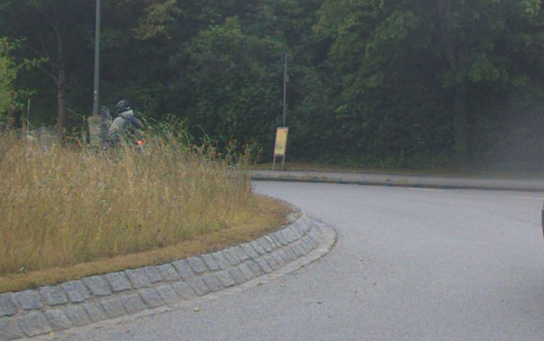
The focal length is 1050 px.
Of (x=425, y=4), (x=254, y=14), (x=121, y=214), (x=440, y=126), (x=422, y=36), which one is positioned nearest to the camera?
(x=121, y=214)

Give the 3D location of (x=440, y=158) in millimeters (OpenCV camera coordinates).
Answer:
(5070, -339, 31513)

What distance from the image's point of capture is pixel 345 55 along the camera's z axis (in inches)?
1229

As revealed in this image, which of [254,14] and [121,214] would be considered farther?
[254,14]

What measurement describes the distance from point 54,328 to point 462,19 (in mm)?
22914

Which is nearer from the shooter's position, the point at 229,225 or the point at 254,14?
the point at 229,225

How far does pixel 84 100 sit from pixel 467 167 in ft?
52.7

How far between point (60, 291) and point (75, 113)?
3299 centimetres

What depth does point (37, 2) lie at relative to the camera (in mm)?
34784

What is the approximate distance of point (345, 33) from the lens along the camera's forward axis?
3074cm

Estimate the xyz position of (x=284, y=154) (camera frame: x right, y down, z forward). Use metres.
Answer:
(0.38, -0.45, 31.36)

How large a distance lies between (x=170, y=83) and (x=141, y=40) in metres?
2.49

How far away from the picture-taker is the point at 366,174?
96.1 feet

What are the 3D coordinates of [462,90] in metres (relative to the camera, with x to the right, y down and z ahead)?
(5.52, -2.20, 30.21)

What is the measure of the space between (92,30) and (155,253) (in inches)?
1157

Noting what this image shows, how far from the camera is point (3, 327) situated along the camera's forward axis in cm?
698

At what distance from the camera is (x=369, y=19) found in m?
32.9

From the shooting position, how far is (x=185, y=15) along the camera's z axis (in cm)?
3819

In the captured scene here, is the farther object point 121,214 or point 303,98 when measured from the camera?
point 303,98

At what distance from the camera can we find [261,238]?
10269 mm

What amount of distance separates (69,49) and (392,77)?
14845 mm

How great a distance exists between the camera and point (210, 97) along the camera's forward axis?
1342 inches

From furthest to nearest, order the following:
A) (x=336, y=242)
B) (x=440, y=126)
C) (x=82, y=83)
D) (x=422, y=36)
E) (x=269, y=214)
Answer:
1. (x=82, y=83)
2. (x=440, y=126)
3. (x=422, y=36)
4. (x=269, y=214)
5. (x=336, y=242)
